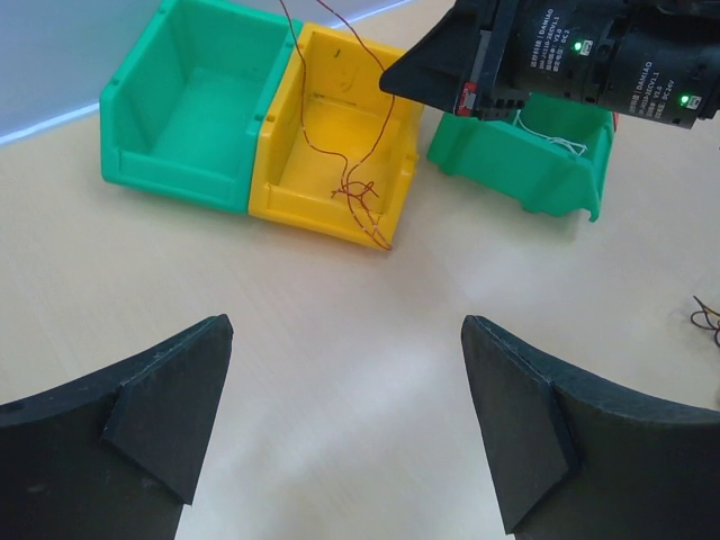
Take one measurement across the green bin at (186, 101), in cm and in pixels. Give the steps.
True span ≈ 12.0 cm
Opposite edges: (113, 76), (263, 118)
Apparent span = sqrt((263 - 113)^2 + (118 - 76)^2) = 156 px
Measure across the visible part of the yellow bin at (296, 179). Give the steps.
True span ≈ 12.0 cm
Opposite edges: (267, 115), (416, 154)
Apparent span = sqrt((416 - 267)^2 + (154 - 115)^2) = 154 px
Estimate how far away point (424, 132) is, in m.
0.463
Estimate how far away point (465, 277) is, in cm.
39.6
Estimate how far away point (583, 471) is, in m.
0.071
